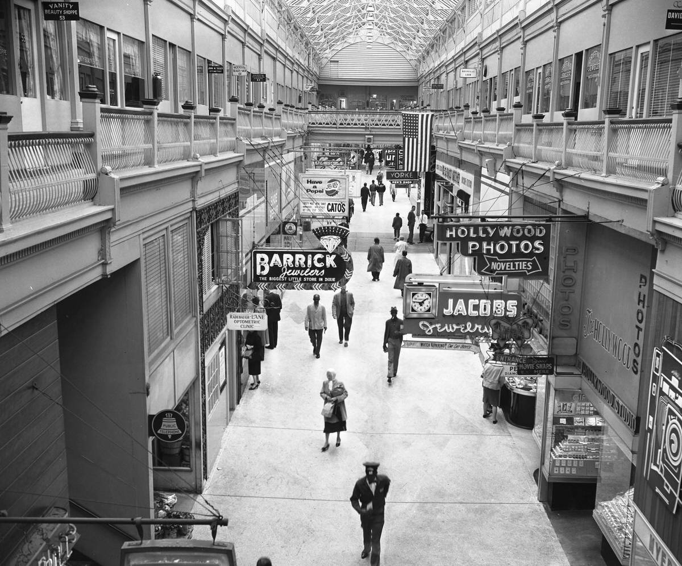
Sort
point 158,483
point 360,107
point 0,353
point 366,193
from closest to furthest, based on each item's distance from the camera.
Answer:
point 0,353, point 158,483, point 366,193, point 360,107

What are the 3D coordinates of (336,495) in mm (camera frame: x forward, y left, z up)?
(12242, 74, -3670)

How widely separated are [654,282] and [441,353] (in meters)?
12.6

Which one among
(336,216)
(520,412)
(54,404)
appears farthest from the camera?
(336,216)

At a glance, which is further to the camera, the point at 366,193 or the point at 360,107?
the point at 360,107

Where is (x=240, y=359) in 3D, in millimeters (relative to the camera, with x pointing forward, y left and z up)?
(16578, 2348, -1790)

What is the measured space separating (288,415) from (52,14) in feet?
31.3

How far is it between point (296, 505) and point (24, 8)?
27.5 feet

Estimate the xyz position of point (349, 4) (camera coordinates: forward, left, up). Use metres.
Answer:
(51.84, -0.60, 20.37)

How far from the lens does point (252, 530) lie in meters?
11.1

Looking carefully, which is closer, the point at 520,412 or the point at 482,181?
the point at 520,412

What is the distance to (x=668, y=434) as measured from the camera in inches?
277

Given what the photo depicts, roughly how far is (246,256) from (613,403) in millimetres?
9204

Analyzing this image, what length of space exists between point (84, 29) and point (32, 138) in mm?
4950

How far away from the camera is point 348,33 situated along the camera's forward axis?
63.4m

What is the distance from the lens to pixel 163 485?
40.8 feet

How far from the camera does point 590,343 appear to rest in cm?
1092

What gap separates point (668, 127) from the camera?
7.49m

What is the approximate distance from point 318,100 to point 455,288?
57108 millimetres

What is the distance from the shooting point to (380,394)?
16.8 m

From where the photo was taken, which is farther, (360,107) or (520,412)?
(360,107)

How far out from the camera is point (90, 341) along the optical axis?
9.12m

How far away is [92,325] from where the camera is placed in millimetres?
9078
